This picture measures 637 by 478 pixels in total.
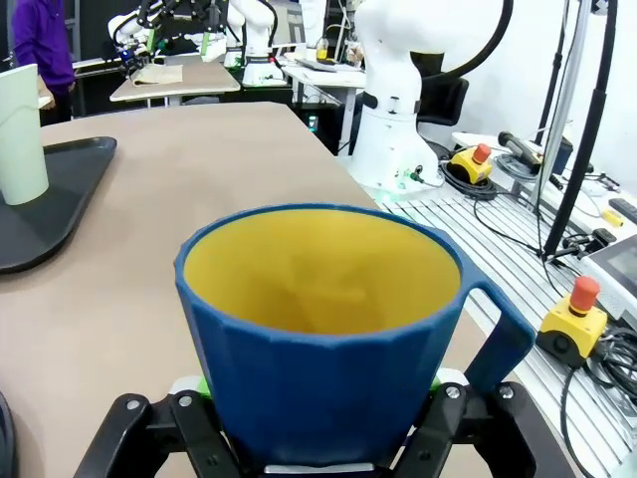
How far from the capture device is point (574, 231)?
65.3 cm

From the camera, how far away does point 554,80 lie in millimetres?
1003

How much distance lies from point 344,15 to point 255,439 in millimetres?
4297

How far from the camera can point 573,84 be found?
0.566m

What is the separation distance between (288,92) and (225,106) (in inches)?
39.63

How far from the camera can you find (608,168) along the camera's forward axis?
57.82 inches

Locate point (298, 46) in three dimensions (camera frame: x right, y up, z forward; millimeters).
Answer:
(-147, 1478, 2412)

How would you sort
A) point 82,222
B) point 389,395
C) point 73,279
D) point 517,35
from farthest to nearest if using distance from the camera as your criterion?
point 517,35 → point 82,222 → point 73,279 → point 389,395

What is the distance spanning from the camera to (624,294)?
0.417m

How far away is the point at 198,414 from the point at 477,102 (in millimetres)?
3060

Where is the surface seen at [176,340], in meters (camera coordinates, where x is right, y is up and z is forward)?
(-0.088, -0.060, 0.208)

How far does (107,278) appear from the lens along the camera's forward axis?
24.7 cm

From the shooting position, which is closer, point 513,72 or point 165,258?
point 165,258

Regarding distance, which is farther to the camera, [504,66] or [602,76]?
[504,66]

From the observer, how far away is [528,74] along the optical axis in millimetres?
2074

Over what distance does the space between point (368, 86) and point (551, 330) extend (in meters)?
0.537

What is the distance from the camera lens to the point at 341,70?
201.7 cm
